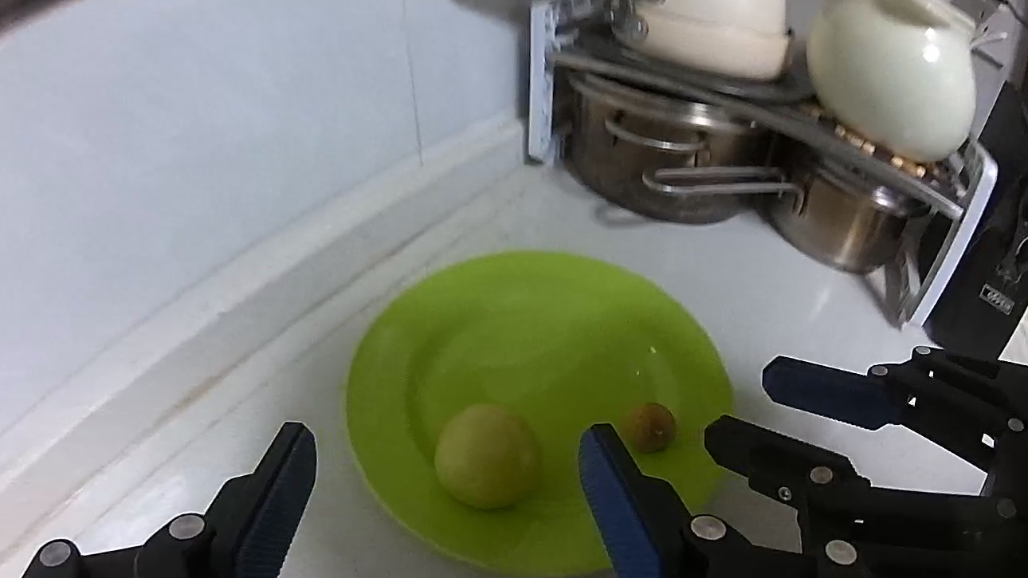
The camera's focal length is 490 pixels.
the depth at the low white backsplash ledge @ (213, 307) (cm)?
28.5 cm
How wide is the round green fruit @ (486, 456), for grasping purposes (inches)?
1.9 in
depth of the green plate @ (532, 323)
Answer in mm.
317 mm
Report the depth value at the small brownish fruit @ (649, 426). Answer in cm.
23.0 cm
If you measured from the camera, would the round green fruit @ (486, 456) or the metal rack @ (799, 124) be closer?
The round green fruit
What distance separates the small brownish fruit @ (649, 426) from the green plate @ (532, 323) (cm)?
11.1 cm
